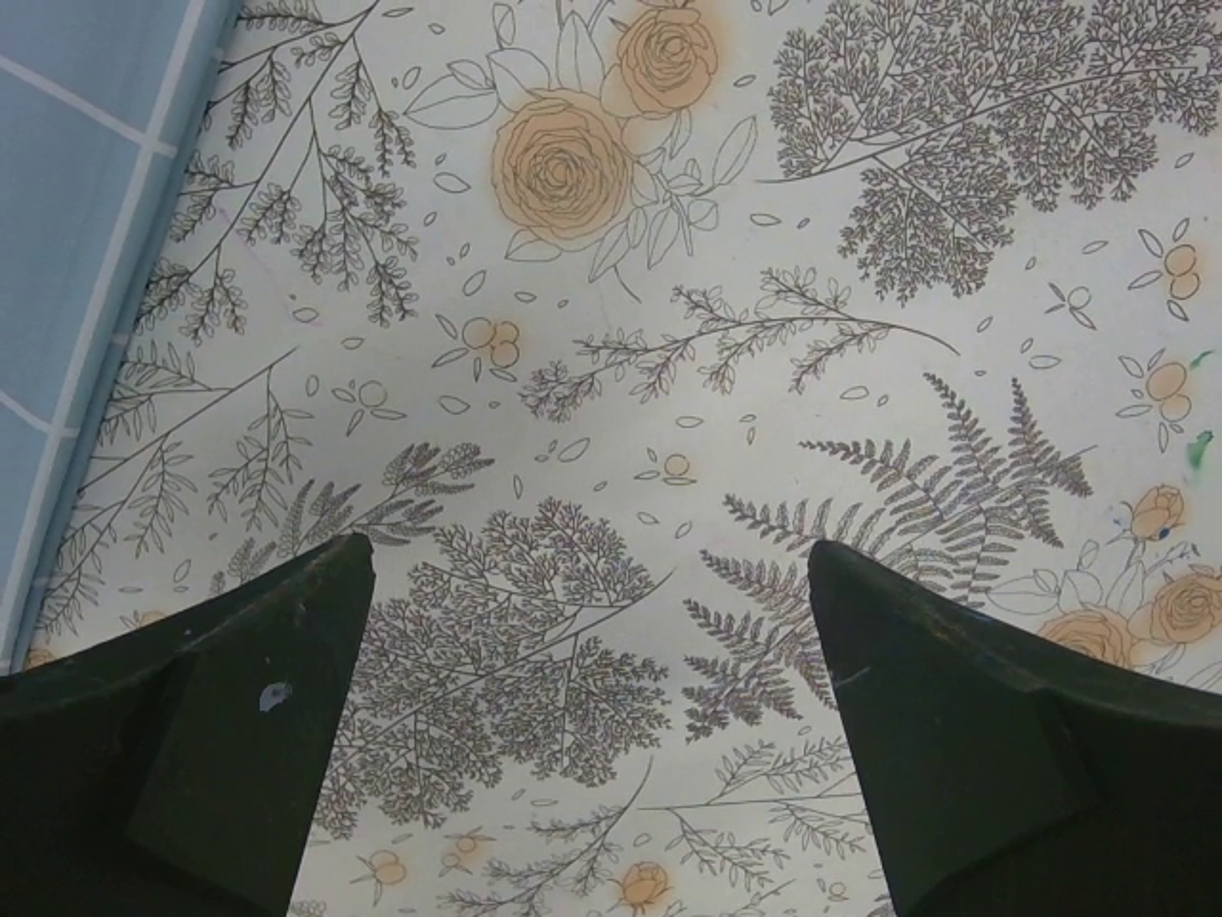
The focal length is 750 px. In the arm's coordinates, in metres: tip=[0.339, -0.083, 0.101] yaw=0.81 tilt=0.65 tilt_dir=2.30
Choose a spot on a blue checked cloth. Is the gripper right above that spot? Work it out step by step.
Blue checked cloth: pixel (104, 81)
Spot straight below the gripper: (576, 461)
Error right in the image ≈ -0.121 m
Error up in the image ≈ 0.103 m
Image right, in the arm's axes = (cos(yaw), sin(yaw)) = (cos(0.81), sin(0.81)) = (0.689, 0.724)
Image up, in the arm's axes = (-sin(yaw), cos(yaw)) = (-0.724, 0.689)
Move = error right × image right + error up × image up = -0.121 × (0.689, 0.724) + 0.103 × (-0.724, 0.689) = (-0.158, -0.017) m
Target = tip + move = (0.339, -0.083) + (-0.158, -0.017) = (0.181, -0.100) m
Distance to move = √((-0.158)² + (-0.017)²) = 0.159 m
Lined up (within 0.02 m)? 0.159 ≥ 0.02, so no
